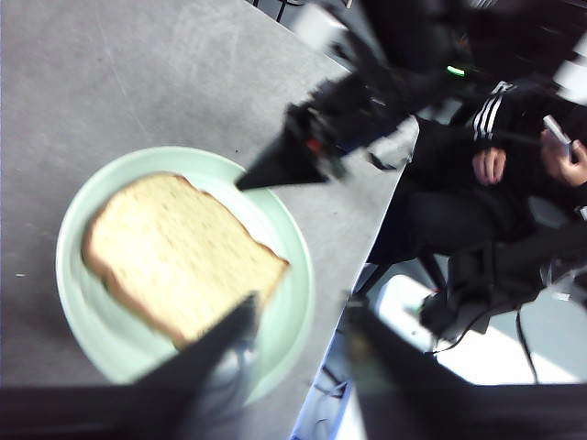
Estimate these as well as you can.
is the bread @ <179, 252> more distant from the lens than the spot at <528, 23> Yep.
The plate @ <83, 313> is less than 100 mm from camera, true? Nope.
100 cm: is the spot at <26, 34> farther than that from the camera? Nope.
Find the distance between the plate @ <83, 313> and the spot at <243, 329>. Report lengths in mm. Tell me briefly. distance from the plate @ <83, 313> to the spot at <243, 329> is roughly 178 mm
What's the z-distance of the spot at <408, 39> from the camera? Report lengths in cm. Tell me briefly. Looking through the camera, the spot at <408, 39> is about 24.7 cm away.
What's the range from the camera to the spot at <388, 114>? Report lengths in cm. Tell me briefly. The distance between the lens and the spot at <388, 114> is 28.2 cm.
